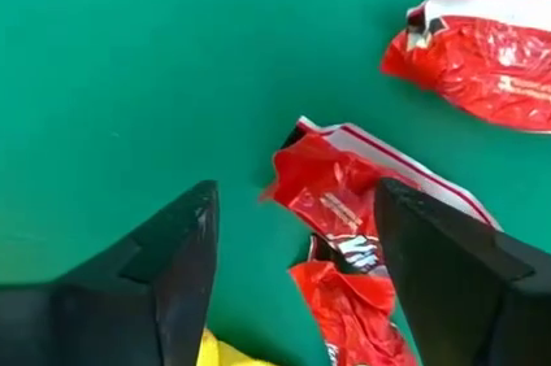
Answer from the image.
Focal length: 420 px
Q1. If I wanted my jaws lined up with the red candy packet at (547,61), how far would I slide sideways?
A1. Right: 7 centimeters.

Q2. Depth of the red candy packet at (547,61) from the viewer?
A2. 11 centimeters.

